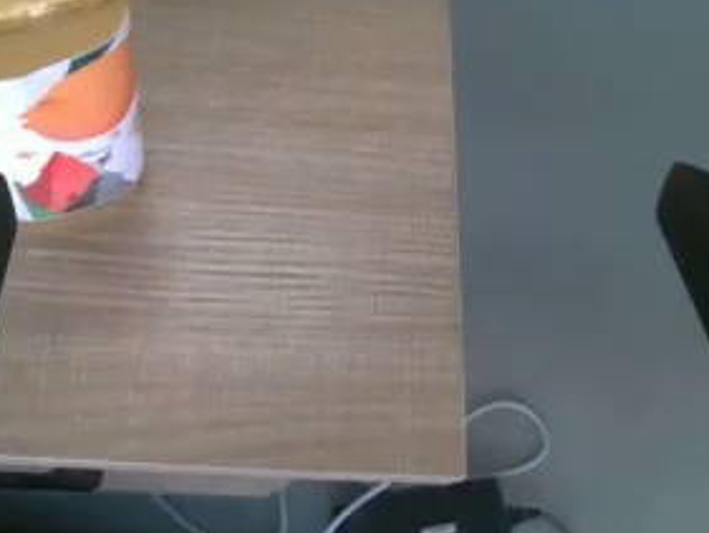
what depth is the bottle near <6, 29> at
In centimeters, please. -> 18 centimeters
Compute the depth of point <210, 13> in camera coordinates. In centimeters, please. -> 36 centimeters
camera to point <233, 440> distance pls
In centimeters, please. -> 31 centimeters
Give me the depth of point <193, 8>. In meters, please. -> 0.36 meters
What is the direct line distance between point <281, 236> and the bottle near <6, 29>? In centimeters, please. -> 17 centimeters
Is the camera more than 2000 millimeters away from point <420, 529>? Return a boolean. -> false
